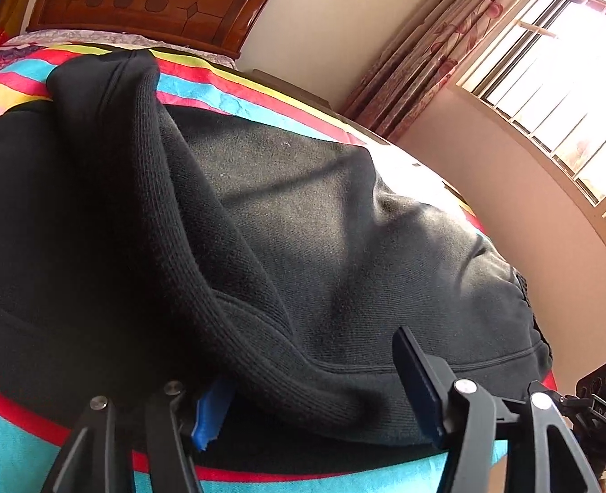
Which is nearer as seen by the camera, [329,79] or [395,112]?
[395,112]

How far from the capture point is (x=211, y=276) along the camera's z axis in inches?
4.55

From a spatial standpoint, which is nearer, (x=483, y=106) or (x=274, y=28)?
(x=483, y=106)

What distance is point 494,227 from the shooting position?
26.43 inches

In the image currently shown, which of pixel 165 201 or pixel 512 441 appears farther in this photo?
pixel 165 201

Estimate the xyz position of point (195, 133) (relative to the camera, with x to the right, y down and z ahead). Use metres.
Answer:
(-0.085, -0.089, 0.192)

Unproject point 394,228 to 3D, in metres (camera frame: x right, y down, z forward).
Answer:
(0.083, -0.018, 0.244)

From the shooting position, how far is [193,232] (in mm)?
120

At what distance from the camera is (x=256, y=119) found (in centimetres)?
29.4

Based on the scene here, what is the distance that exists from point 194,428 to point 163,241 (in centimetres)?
6.3

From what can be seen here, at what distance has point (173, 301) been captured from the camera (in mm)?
86

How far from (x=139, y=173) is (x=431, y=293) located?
0.218 m

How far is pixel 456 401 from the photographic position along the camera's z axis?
65 mm

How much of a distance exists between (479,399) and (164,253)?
0.114m

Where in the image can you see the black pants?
(276, 237)

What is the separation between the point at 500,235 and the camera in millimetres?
648

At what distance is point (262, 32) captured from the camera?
1092 millimetres

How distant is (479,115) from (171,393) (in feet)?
3.605
